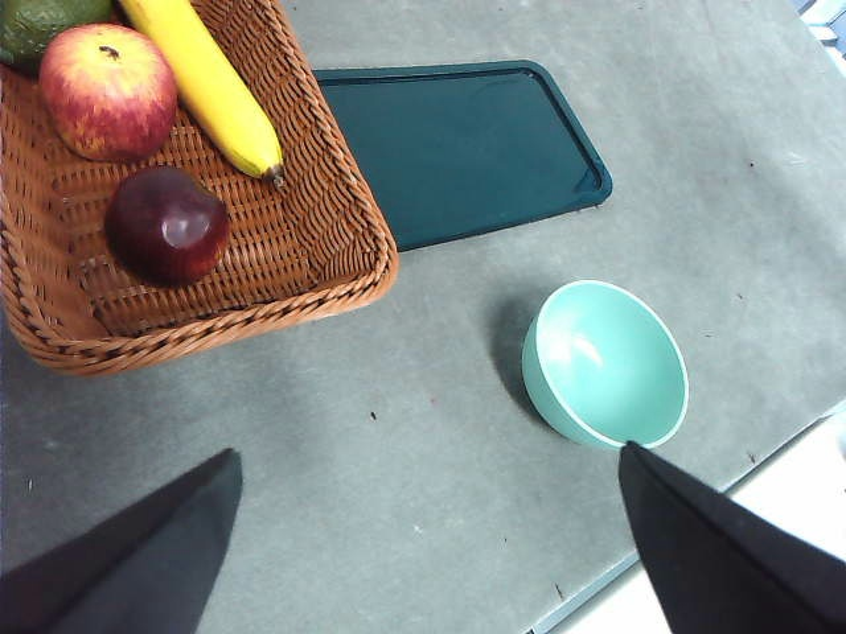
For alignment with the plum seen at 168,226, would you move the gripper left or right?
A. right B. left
B
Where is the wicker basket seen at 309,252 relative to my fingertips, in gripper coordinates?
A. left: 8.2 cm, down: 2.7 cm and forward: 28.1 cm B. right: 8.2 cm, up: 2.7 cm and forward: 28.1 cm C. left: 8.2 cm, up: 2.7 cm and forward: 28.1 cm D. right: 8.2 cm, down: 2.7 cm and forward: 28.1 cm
A
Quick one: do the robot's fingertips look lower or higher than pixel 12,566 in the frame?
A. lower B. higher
B
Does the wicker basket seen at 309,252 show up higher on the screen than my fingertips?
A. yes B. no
A
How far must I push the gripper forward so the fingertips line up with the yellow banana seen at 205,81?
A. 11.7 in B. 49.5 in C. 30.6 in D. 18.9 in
A
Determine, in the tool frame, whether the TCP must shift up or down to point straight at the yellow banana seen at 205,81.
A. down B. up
B
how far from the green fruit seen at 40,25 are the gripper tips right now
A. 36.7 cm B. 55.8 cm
A
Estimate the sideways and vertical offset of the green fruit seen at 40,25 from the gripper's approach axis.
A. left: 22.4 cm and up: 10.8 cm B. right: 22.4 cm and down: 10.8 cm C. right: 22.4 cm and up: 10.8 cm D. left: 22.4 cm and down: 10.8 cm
A
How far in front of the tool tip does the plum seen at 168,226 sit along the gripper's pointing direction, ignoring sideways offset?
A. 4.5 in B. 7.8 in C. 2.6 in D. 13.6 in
B
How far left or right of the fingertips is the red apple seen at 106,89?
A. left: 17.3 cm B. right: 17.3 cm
A
